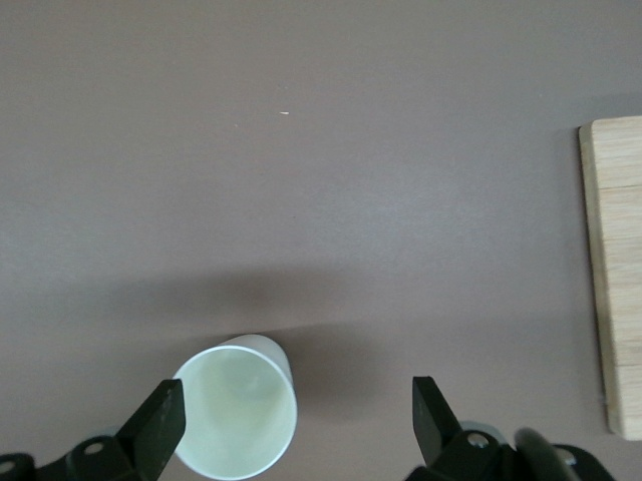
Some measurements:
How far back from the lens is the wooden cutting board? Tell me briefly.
I'd say 28.6 centimeters.

